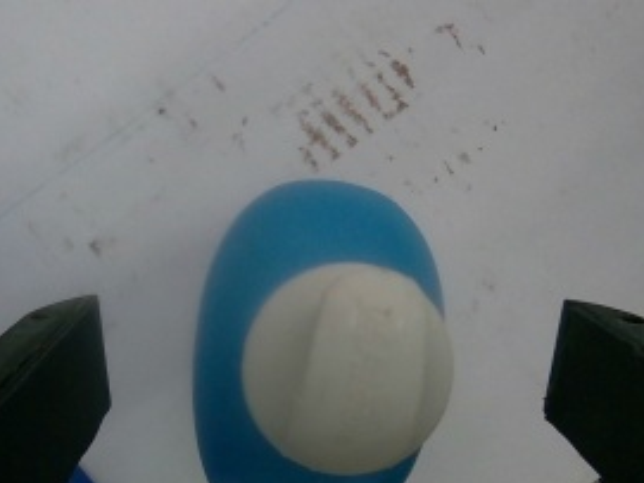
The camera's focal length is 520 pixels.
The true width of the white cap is 3.1 cm.
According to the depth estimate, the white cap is 6.9 cm from the camera.
